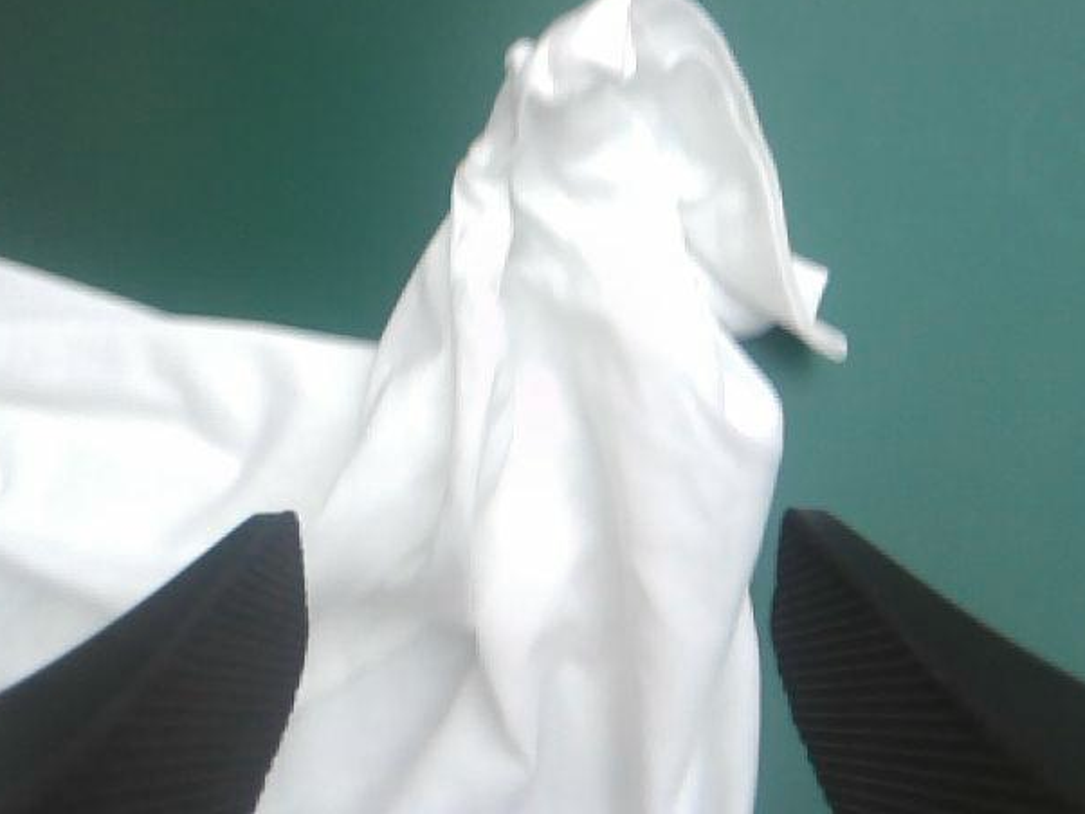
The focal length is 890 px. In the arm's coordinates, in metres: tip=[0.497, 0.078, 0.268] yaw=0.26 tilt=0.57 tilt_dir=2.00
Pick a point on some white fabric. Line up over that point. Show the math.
White fabric: at (527, 479)
Spot straight below the gripper: (577, 542)
Error right in the picture ≈ -0.018 m
Error up in the picture ≈ 0.019 m
Picture right, in the arm's axes = (cos(yaw), sin(yaw)) = (cos(0.26), sin(0.26)) = (0.966, 0.257)
Picture up, in the arm's axes = (-sin(yaw), cos(yaw)) = (-0.257, 0.966)
Move = error right * picture right + error up * picture up = -0.018 * (0.966, 0.257) + 0.019 * (-0.257, 0.966) = (-0.022, 0.014) m
Goal = tip + move = (0.497, 0.078) + (-0.022, 0.014) = (0.475, 0.092) m
Length of the move = sqrt((-0.022)^2 + 0.014^2) = 0.026 m
Lined up before moving (within 0.02 m)? 0.026 >= 0.02, so no
